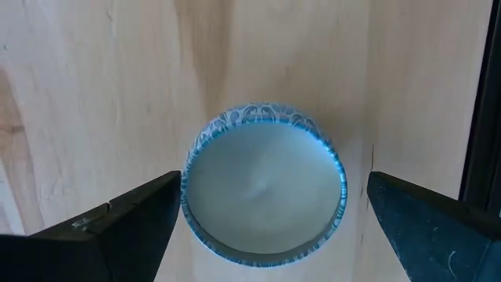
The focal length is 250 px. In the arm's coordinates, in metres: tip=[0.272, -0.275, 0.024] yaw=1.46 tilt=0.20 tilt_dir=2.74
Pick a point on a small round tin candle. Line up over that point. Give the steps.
Small round tin candle: pixel (263, 182)
Going straight down, the gripper lands at: (275, 187)
Offset right in the picture ≈ -0.006 m
Offset up in the picture ≈ 0.006 m
Picture right, in the arm's axes = (cos(yaw), sin(yaw)) = (cos(1.46), sin(1.46)) = (0.111, 0.994)
Picture up, in the arm's axes = (-sin(yaw), cos(yaw)) = (-0.994, 0.111)
Move = offset right * picture right + offset up * picture up = -0.006 * (0.111, 0.994) + 0.006 * (-0.994, 0.111) = (-0.007, -0.005) m
Goal = tip + move = (0.272, -0.275) + (-0.007, -0.005) = (0.265, -0.280) m
Distance to move = sqrt((-0.007)^2 + (-0.005)^2) = 0.009 m
Lined up before moving (within 0.02 m)? 0.009 < 0.02, so yes
